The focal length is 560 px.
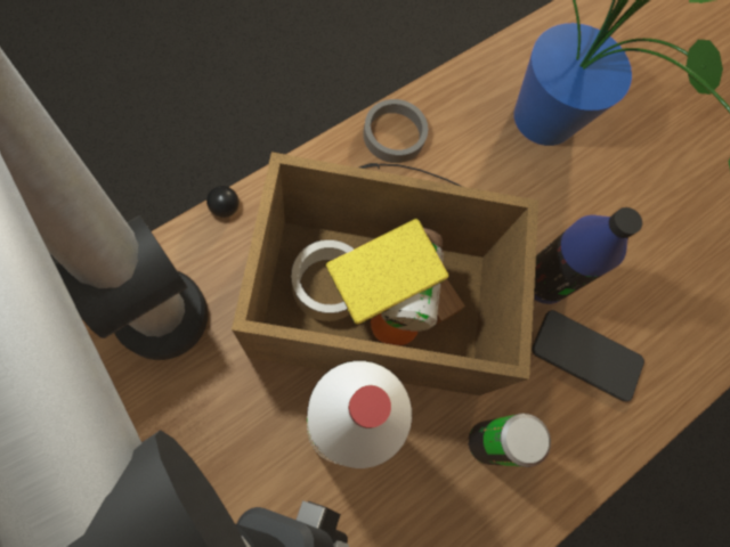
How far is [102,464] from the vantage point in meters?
0.22

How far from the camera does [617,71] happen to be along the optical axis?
2.470 ft

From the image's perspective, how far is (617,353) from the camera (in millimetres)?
754

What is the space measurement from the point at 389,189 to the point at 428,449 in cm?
32.4

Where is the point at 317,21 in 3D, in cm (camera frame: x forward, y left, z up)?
(174.6, 14.7, 78.4)

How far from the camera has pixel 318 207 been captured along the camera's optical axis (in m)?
0.71

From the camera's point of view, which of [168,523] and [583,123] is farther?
[583,123]

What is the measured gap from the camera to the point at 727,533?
139.9 cm

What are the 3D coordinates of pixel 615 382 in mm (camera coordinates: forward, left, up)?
(741, -329, -143)

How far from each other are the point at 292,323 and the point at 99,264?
288mm

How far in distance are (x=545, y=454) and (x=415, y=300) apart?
0.681 ft

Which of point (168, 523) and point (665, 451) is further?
point (665, 451)

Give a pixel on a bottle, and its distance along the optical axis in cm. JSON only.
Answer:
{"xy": [357, 417], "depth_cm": 39.9}

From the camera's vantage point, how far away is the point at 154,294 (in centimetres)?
53.4

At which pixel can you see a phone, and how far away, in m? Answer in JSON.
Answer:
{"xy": [587, 356], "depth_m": 0.749}

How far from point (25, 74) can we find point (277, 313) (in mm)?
1356

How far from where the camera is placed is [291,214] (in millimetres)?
738

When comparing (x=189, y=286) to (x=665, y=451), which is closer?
(x=189, y=286)

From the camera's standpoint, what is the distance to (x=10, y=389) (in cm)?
21.3
